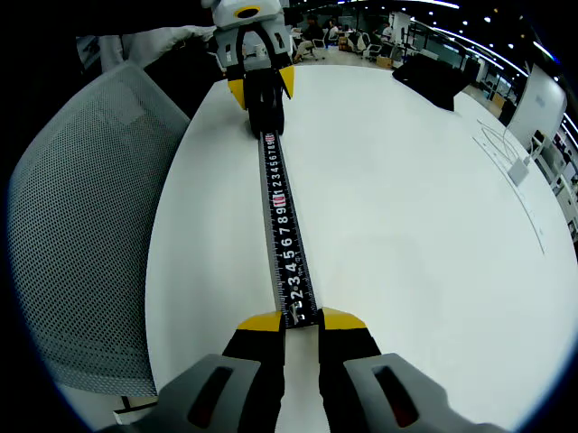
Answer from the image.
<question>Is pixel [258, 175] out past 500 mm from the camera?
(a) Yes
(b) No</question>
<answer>(b) No</answer>
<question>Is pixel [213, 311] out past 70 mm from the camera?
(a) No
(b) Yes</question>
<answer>(b) Yes</answer>
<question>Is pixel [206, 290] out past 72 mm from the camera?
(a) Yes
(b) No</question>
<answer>(a) Yes</answer>
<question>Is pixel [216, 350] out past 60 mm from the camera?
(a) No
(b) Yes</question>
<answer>(b) Yes</answer>
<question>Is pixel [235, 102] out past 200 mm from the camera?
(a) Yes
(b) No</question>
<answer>(a) Yes</answer>
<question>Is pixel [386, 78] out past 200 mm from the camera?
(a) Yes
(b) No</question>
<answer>(a) Yes</answer>
